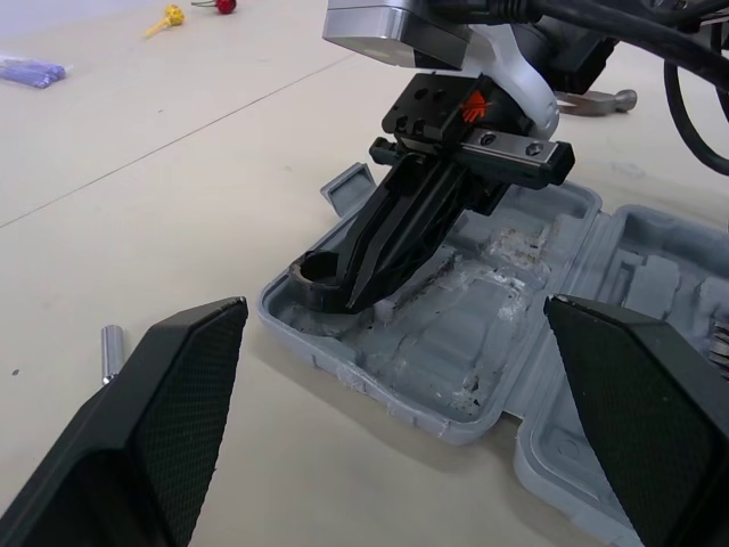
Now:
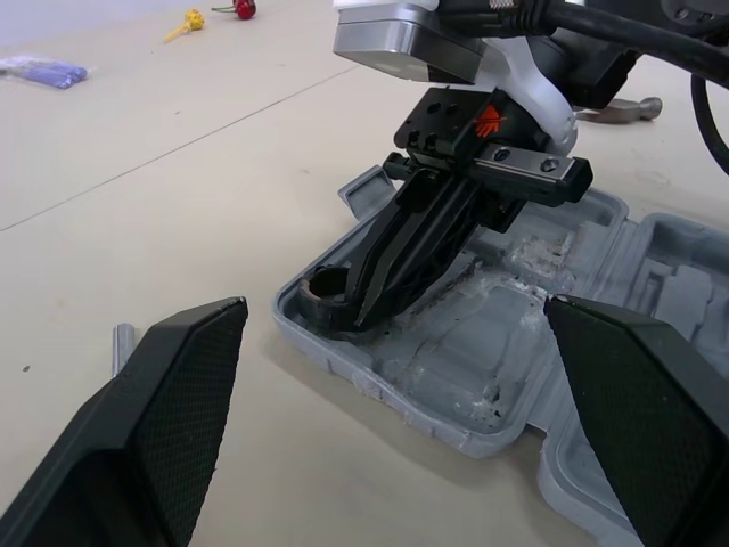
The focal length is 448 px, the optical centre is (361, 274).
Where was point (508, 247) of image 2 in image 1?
[486, 241]
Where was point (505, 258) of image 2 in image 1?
[483, 251]
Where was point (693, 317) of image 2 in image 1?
[661, 305]
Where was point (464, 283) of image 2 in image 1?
[444, 277]
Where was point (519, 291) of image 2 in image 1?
[498, 283]
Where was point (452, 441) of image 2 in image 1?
[433, 430]
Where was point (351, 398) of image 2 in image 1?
[336, 391]
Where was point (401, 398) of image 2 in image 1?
[383, 390]
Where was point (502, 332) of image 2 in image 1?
[481, 323]
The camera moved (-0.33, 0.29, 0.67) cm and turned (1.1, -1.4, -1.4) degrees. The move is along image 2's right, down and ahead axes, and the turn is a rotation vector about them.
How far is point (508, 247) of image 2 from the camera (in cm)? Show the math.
Same point in image 1: (486, 241)
Lens distortion: small
With the camera's turn undone = (486, 241) rotated by (-1.1, 1.4, 1.4) degrees = (498, 253)
Parallax in x = 498 - 508 = -10 px
Pixels from centre = 498 - 361 = 137 px
Depth = (focal length × move right - pixels from centre × move ahead) / parallax = (448 × (-0.33) - 137 × 0.67) / (-10) = (-147.84 - 91.79) / (-10) = -239.63 / (-10) = 24.0 cm
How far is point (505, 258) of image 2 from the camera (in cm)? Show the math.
Same point in image 1: (483, 251)
Lens distortion: small
With the camera's turn undone = (483, 251) rotated by (-1.1, 1.4, 1.4) degrees = (495, 263)
Parallax in x = 495 - 505 = -10 px
Pixels from centre = 495 - 361 = 134 px
Depth = (focal length × move right - pixels from centre × move ahead) / parallax = (448 × (-0.33) - 134 × 0.67) / (-10) = (-147.84 - 89.78) / (-10) = -237.62 / (-10) = 23.8 cm
